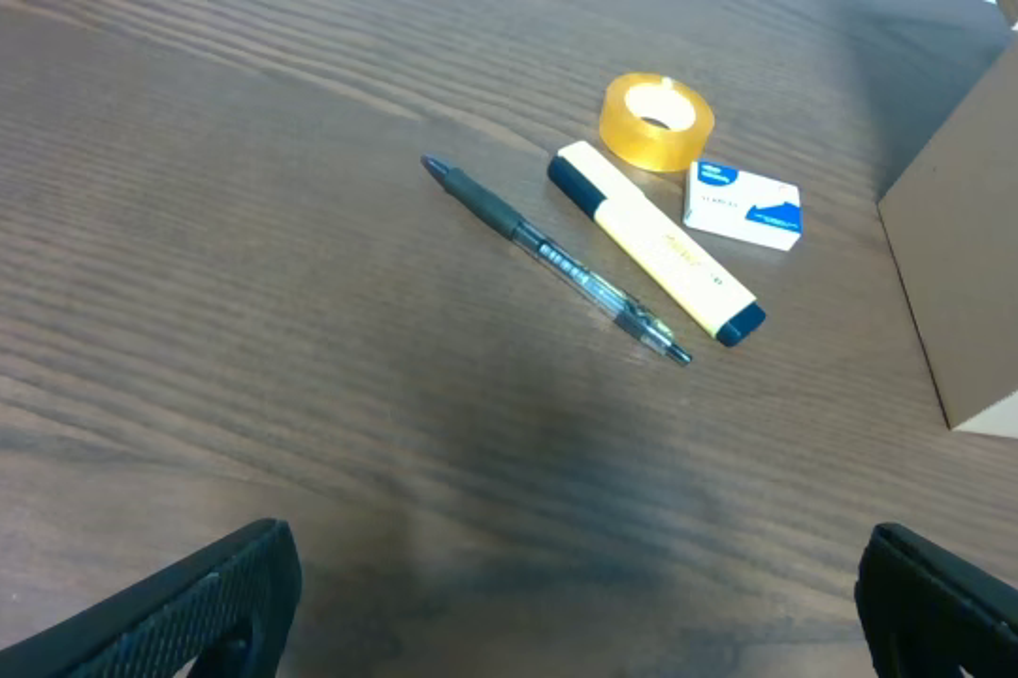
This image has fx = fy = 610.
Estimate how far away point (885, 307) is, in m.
0.28
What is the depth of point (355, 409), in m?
0.20
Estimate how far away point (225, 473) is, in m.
0.19
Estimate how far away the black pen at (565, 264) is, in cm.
26.4
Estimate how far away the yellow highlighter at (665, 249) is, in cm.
26.8
